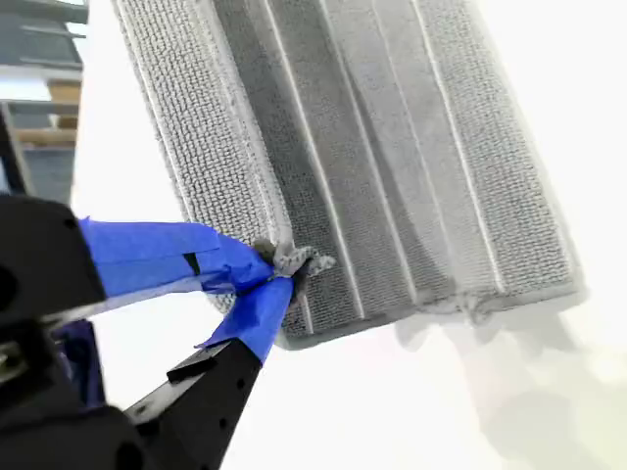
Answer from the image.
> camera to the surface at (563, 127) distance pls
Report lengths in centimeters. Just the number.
15.2
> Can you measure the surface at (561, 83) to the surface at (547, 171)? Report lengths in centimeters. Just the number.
3.0
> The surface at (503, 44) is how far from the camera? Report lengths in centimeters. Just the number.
16.5
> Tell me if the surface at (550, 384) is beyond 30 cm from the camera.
Nope.
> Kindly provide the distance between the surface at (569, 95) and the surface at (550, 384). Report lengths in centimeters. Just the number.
10.2
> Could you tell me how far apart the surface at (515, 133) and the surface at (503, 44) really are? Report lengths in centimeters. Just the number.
3.4
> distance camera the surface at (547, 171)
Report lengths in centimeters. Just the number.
15.7
